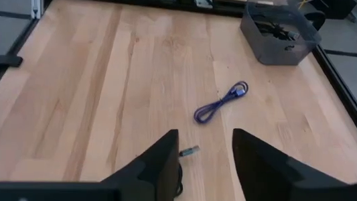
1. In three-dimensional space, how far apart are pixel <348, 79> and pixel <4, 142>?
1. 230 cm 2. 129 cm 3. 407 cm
1
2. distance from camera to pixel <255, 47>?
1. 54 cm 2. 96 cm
1
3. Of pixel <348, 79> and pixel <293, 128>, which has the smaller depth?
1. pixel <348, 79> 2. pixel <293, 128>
2
